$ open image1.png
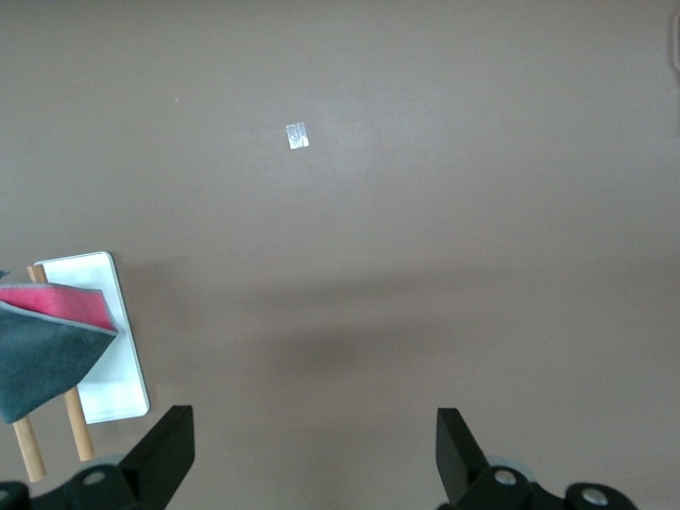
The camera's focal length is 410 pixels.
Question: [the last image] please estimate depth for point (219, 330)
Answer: Roughly 576 mm

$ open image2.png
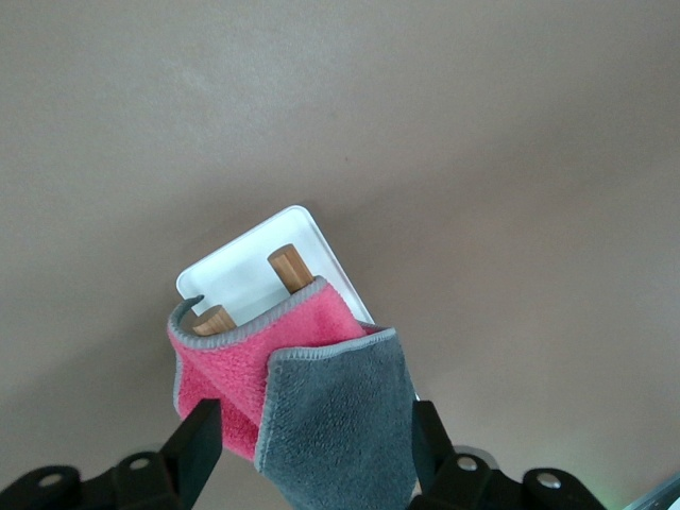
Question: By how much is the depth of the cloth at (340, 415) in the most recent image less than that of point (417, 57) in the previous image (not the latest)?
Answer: 326 mm

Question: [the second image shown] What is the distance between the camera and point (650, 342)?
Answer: Roughly 432 mm

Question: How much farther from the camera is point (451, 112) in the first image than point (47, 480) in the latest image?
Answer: 429 mm

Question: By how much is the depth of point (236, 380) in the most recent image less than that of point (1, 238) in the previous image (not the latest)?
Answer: 385 mm

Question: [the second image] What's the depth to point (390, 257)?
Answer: Roughly 328 mm

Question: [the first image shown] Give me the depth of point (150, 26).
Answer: Roughly 516 mm

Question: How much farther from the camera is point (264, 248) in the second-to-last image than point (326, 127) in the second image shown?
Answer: 267 mm

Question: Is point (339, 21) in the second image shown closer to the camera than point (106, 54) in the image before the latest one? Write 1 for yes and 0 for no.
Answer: 1

